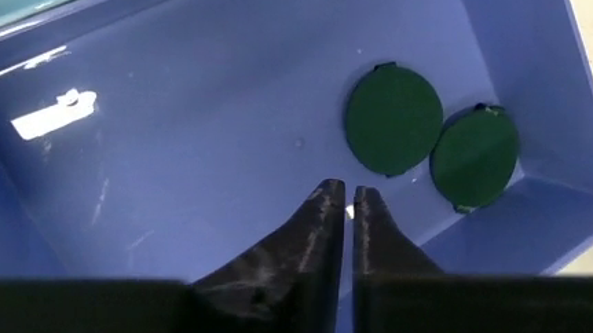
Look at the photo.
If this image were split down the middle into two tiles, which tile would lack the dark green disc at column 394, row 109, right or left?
left
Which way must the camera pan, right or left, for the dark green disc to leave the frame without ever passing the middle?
left
